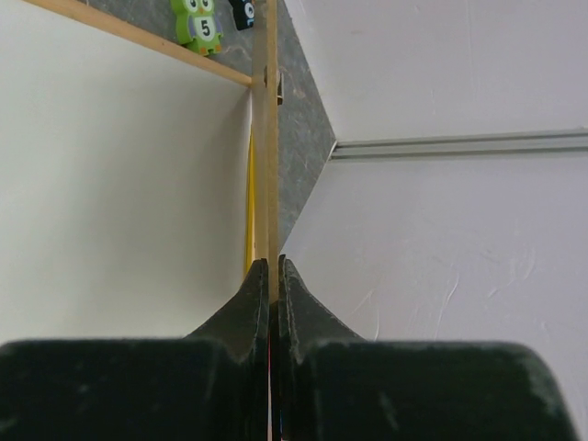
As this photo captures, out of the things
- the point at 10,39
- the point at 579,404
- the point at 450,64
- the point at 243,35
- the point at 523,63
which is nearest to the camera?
the point at 10,39

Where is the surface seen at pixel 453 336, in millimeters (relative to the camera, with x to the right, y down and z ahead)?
(185, 135, 467)

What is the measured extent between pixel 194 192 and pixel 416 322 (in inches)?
12.23

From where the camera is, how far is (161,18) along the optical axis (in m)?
0.395

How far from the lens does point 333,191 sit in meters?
0.715

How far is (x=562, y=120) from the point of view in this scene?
1.936 ft

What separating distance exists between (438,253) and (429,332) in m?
0.119

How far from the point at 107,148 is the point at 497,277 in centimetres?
46.4

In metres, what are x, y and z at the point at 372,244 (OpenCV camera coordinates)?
(0.117, 0.037, 0.601)

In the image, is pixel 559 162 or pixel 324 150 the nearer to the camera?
pixel 559 162

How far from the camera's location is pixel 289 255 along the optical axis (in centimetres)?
63.7

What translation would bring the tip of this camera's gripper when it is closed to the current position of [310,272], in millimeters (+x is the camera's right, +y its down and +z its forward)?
(31, 62, 459)

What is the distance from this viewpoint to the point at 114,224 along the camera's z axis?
0.361 metres

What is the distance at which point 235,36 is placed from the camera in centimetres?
49.0

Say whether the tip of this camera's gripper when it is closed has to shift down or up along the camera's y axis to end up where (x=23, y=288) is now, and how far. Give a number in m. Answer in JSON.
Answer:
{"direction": "down", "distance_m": 0.036}

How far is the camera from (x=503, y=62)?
22.02 inches

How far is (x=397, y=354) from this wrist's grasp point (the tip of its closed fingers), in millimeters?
117

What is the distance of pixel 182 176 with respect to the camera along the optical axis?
1.406 ft

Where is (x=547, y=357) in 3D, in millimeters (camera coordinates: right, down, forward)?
(263, 143, 419)

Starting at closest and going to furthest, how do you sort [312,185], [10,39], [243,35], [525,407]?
1. [525,407]
2. [10,39]
3. [243,35]
4. [312,185]

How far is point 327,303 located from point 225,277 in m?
0.153

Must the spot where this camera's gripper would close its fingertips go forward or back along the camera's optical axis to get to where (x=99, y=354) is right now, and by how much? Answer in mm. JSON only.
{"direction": "back", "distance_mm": 117}

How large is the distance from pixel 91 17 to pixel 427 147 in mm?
544

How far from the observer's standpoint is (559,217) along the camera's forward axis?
525mm

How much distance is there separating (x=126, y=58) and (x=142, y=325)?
0.845 ft

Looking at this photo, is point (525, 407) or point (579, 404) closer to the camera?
point (525, 407)

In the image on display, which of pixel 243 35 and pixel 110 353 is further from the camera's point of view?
pixel 243 35
